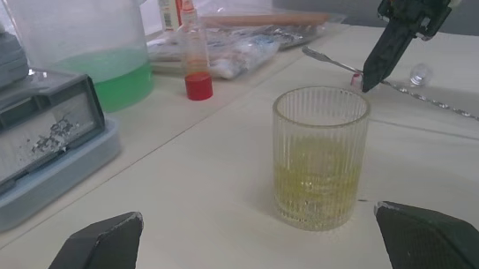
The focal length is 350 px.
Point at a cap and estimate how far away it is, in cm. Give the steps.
Pixel: (198, 83)
Edge pixels: (197, 72), (200, 99)
Apparent size = sqrt((200 - 197)^2 + (99 - 72)^2) = 27 px
True size: about 3.7 cm
Depth = focal length * true size / apparent size = 350 * 3.7 / 27 = 48.0 cm
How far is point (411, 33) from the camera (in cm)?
34.9
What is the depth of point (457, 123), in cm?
37.0
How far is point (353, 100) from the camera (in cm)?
25.8
